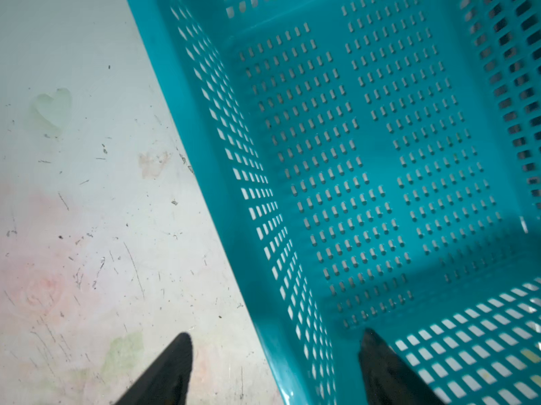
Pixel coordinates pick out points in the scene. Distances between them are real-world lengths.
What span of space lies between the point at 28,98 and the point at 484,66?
16.07 inches

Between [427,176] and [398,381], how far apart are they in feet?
0.625

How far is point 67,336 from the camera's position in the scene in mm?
207

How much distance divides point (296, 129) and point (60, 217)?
228 mm

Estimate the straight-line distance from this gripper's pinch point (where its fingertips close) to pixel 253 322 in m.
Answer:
0.011

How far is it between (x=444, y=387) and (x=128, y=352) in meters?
0.256

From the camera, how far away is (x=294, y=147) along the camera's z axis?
0.687 feet

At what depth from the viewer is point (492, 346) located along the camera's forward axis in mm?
161

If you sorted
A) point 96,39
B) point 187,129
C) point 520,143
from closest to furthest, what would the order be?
point 187,129 → point 520,143 → point 96,39

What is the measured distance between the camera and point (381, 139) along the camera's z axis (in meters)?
0.208

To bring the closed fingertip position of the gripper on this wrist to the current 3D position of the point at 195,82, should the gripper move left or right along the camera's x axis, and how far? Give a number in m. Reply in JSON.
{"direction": "left", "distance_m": 0.036}

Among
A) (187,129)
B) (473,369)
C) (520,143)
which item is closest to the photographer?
(187,129)

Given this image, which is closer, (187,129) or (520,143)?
(187,129)

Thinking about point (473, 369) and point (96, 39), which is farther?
point (96, 39)

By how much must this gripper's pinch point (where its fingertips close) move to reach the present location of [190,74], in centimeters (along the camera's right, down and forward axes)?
(-3.7, -11.0, 1.7)

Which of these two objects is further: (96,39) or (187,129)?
(96,39)

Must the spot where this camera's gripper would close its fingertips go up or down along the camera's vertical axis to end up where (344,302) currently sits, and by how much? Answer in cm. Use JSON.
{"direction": "down", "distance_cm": 3.1}

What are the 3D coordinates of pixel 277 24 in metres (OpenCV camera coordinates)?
(0.007, -0.151, 0.212)

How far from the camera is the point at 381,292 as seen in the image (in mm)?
204

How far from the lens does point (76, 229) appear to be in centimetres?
20.9

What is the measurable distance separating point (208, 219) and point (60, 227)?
0.445 ft

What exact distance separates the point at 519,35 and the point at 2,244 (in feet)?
1.524

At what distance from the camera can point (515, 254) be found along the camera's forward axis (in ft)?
0.673

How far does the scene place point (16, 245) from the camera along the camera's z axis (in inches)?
8.24

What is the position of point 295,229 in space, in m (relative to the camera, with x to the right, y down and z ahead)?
(0.023, 0.024, 0.206)

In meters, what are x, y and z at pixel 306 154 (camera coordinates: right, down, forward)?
(0.033, -0.041, 0.209)

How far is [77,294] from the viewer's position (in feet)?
0.681
